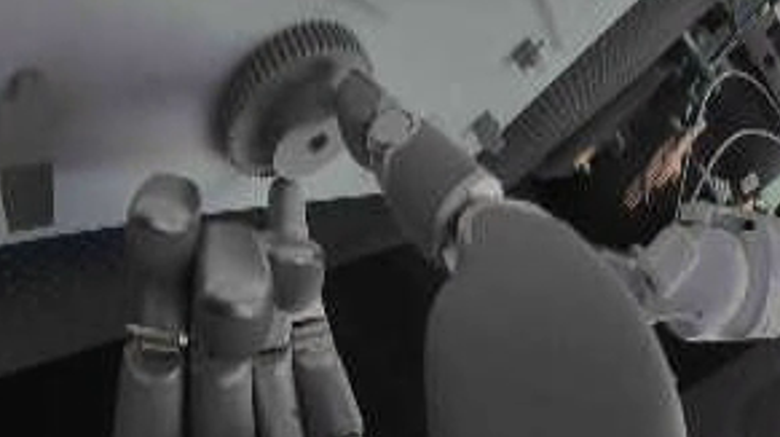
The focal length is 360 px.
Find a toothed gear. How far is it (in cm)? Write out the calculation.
Position in the image: (274, 111)
Edge pixels: (259, 175), (322, 21)
Size in the image = √((322 - 259)² + (175 - 21)²) = 166 px
Real size ≈ 5.7 cm
Depth = focal length × real size / size in the image = 360 × 5.7 / 166 = 12.4 cm
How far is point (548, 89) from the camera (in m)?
0.328
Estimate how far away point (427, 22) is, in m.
0.143
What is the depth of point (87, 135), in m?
0.089
